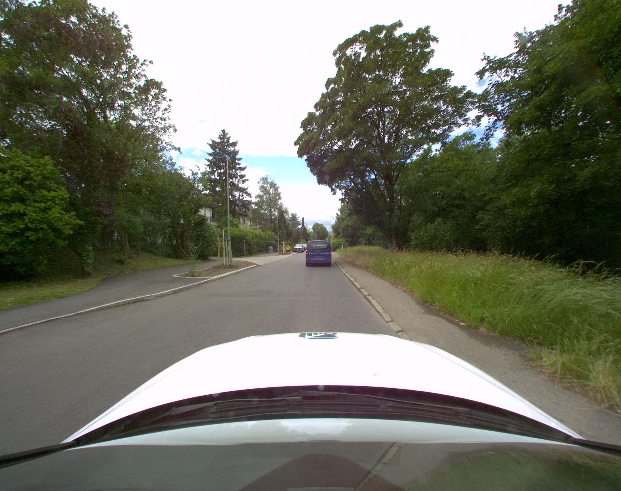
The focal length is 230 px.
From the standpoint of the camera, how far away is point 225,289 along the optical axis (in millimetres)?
8014

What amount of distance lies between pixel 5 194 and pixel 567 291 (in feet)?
44.8

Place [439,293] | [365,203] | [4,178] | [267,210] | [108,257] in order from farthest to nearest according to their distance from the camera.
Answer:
[267,210], [365,203], [108,257], [4,178], [439,293]

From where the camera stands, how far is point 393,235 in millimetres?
21079

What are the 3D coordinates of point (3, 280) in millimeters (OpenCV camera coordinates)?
(-10764, 1239, 8024)

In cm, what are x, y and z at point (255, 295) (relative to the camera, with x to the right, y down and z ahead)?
(-182, 155, 710)

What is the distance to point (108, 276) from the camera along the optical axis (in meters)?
11.0

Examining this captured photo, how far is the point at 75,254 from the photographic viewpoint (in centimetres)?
1184

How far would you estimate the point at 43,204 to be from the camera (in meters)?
8.94

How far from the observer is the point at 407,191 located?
22.3 m

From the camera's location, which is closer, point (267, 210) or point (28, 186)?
point (28, 186)

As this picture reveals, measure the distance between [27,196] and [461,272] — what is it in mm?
12834

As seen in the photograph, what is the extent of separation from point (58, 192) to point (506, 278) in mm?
13582

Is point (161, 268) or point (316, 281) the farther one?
point (161, 268)

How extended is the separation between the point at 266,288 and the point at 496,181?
15807 millimetres

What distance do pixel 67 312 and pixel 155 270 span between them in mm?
8761

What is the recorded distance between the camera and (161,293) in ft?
23.3

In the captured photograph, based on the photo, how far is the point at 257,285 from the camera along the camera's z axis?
8744mm

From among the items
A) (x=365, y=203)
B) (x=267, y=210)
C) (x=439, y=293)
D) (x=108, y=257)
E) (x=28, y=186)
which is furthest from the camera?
(x=267, y=210)

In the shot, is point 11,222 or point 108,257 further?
point 108,257

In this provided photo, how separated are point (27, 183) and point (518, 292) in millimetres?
13376

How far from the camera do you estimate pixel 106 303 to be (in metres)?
5.99

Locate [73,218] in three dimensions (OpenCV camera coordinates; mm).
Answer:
(-9266, -985, 8939)
